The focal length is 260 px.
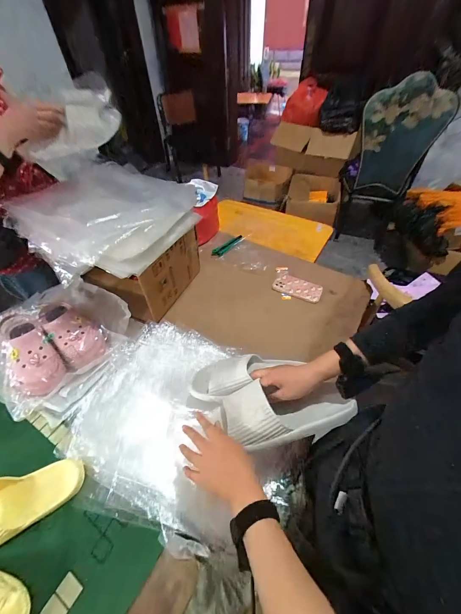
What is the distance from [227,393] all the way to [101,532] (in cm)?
34.3

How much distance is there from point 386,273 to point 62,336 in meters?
1.19

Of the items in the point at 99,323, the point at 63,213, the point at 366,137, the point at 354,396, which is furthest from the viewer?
the point at 366,137

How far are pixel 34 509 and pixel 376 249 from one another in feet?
6.82

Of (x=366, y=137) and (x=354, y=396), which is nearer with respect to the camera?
(x=354, y=396)

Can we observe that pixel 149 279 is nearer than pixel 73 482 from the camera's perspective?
No

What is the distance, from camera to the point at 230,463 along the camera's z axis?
0.40 m

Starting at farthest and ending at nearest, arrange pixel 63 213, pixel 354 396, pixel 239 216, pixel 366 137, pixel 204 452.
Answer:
pixel 366 137, pixel 239 216, pixel 63 213, pixel 354 396, pixel 204 452

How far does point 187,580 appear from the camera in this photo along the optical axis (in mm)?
445

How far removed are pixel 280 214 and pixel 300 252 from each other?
0.667 feet

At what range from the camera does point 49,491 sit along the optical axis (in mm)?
502

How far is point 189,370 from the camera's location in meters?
0.65

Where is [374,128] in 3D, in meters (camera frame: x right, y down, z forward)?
(0.769, -0.952, 1.370)

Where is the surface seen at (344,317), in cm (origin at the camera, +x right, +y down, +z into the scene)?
(34.4, 3.1, 77.4)

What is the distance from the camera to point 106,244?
58.8cm

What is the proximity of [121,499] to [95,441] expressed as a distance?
0.413 ft

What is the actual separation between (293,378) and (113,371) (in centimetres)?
44.4

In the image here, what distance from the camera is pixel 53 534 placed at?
0.48m

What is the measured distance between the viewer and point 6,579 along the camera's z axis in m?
0.43

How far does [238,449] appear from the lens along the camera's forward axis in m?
0.41

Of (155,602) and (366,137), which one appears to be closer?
(155,602)

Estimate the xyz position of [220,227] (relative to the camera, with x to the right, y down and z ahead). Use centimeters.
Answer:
(-4.0, -33.4, 107.5)

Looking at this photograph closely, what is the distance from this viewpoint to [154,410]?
0.59 m
